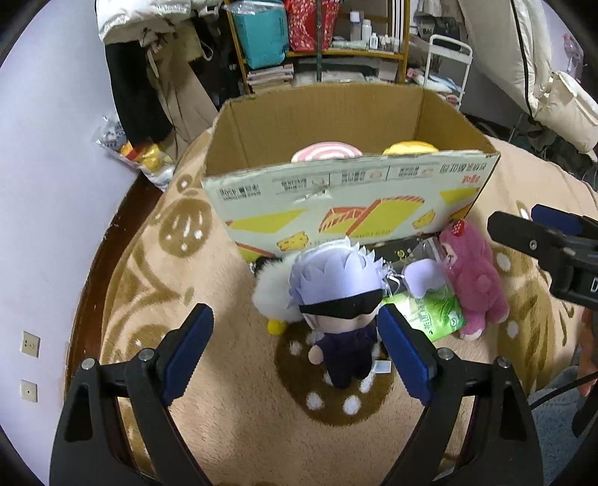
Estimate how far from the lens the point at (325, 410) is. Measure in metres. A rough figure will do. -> 0.16 m
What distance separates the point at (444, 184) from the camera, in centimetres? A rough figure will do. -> 16 cm
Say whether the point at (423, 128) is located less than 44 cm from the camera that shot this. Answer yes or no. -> Yes
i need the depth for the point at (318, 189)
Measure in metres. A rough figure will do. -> 0.15 m
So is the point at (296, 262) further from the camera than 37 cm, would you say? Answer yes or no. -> No
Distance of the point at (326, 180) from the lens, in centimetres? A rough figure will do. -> 14 cm
